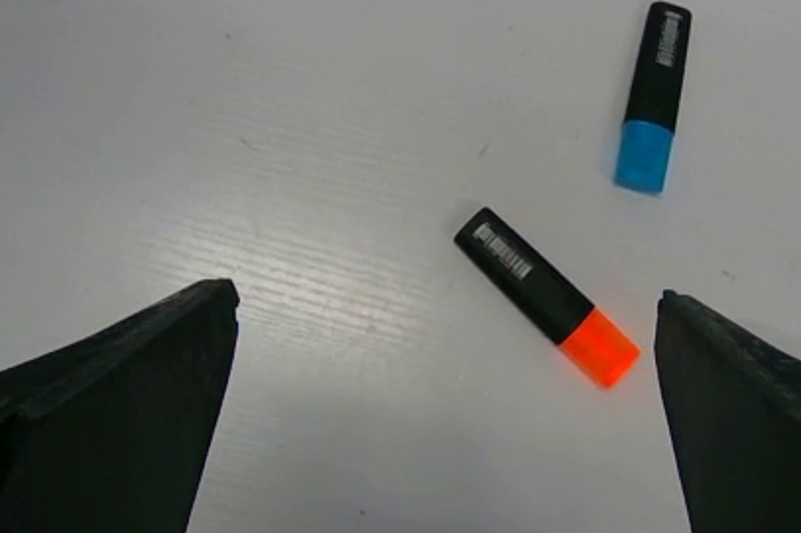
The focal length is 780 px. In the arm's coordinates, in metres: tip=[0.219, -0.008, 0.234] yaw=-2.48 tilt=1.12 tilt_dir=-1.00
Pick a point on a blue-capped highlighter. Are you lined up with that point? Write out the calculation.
Blue-capped highlighter: pixel (650, 126)
Going straight down, the gripper lands at: (380, 358)
Error right in the picture ≈ 0.132 m
Error up in the picture ≈ 0.117 m
Picture right, in the arm's axes = (cos(yaw), sin(yaw)) = (cos(-2.48), sin(-2.48)) = (-0.789, -0.614)
Picture up, in the arm's axes = (-sin(yaw), cos(yaw)) = (0.614, -0.789)
Move = error right × picture right + error up × picture up = 0.132 × (-0.789, -0.614) + 0.117 × (0.614, -0.789) = (-0.032, -0.173) m
Target = tip + move = (0.219, -0.008) + (-0.032, -0.173) = (0.187, -0.181) m
Distance to move = √((-0.032)² + (-0.173)²) = 0.176 m
Lined up (within 0.02 m)? 0.176 ≥ 0.02, so no
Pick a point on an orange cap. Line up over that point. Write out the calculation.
Orange cap: pixel (597, 347)
Going straight down, the gripper lands at: (380, 358)
Error right in the picture ≈ 0.102 m
Error up in the picture ≈ 0.006 m
Picture right, in the arm's axes = (cos(yaw), sin(yaw)) = (cos(-2.48), sin(-2.48)) = (-0.789, -0.614)
Picture up, in the arm's axes = (-sin(yaw), cos(yaw)) = (0.614, -0.789)
Move = error right × picture right + error up × picture up = 0.102 × (-0.789, -0.614) + 0.006 × (0.614, -0.789) = (-0.077, -0.067) m
Target = tip + move = (0.219, -0.008) + (-0.077, -0.067) = (0.142, -0.075) m
Distance to move = √((-0.077)² + (-0.067)²) = 0.102 m
Already lined up (within 0.02 m)? 0.102 ≥ 0.02, so no
